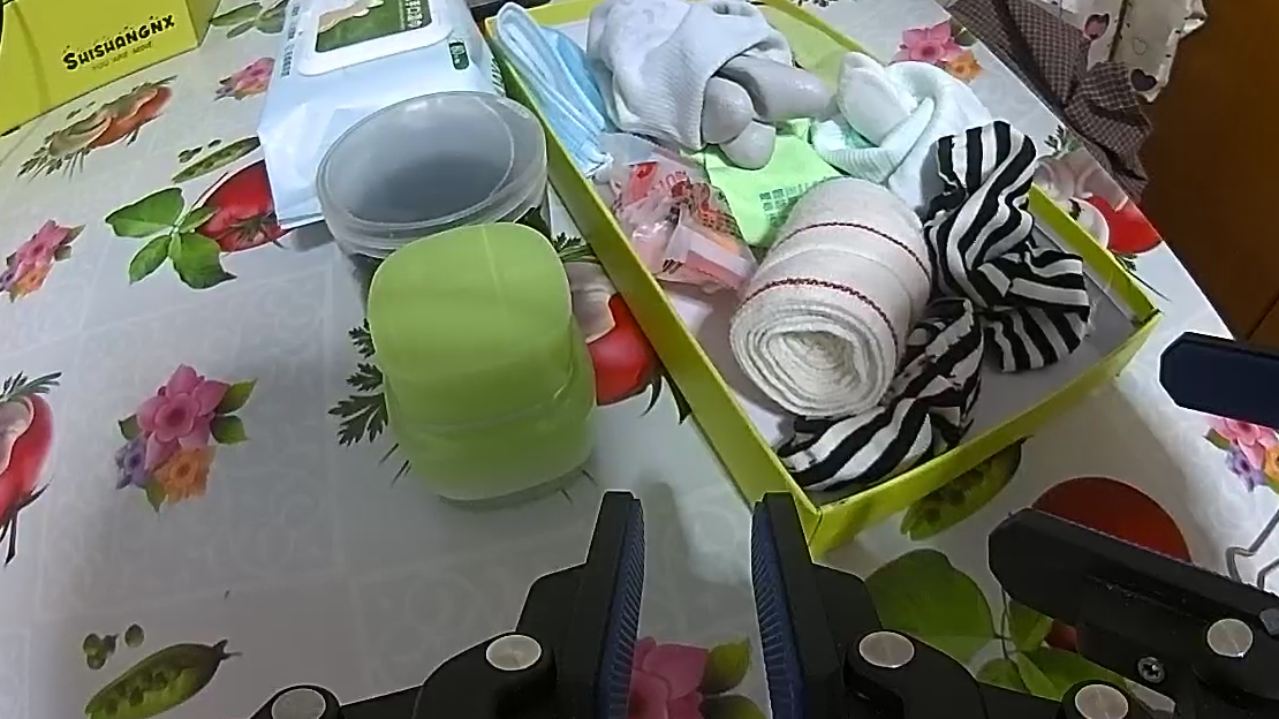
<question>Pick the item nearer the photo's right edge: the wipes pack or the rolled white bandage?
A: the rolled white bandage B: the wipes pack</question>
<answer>A</answer>
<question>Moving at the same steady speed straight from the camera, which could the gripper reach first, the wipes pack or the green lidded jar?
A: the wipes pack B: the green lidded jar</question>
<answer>B</answer>
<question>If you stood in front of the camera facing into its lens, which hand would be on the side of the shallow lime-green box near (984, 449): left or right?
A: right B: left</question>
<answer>B</answer>
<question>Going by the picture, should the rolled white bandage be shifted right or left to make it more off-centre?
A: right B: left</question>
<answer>A</answer>
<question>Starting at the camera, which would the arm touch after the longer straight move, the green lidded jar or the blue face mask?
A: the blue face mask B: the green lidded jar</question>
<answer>A</answer>
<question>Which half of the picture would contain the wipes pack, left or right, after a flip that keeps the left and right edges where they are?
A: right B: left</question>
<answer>B</answer>
